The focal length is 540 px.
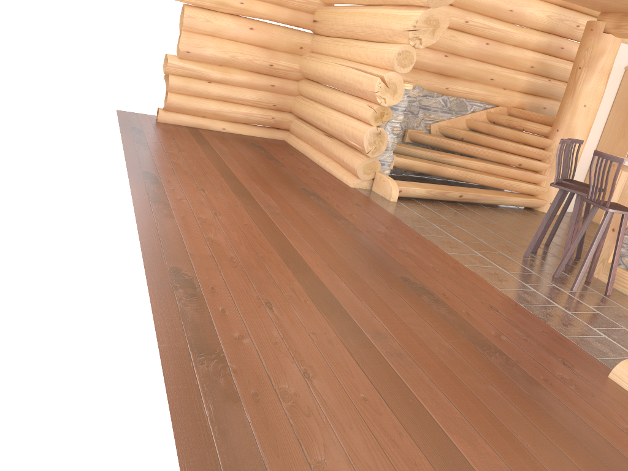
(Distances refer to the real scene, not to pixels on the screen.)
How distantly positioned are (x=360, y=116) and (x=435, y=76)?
207 centimetres

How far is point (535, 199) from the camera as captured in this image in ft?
28.2

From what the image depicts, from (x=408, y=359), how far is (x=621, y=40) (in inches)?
279

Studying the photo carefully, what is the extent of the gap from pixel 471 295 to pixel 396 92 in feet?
11.7

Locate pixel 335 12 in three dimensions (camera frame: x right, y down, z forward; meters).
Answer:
(0.34, -3.57, 8.71)

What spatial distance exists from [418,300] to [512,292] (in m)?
1.14

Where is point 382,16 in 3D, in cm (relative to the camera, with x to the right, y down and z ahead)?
(92, -294, 732)

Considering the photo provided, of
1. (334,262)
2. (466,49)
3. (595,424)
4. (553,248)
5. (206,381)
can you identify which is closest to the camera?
(206,381)

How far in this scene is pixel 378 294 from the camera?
13.9ft

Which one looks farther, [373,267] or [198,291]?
[373,267]

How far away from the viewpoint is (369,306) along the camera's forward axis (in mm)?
3976

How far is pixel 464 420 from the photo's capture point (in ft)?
9.43

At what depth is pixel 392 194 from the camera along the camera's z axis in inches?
285

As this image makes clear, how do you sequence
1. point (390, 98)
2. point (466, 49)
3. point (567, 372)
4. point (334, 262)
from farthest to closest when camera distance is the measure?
1. point (466, 49)
2. point (390, 98)
3. point (334, 262)
4. point (567, 372)

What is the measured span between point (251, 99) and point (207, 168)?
3223 millimetres

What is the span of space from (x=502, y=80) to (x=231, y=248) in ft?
21.8

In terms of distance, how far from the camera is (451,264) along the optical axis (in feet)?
17.3

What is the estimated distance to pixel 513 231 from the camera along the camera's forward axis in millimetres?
7076

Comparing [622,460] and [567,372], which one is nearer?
[622,460]

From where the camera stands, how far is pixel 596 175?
514cm

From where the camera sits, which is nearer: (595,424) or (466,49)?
(595,424)

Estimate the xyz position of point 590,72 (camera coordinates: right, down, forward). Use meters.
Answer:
(4.13, -2.43, 8.11)

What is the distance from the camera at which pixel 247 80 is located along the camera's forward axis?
9.57 meters
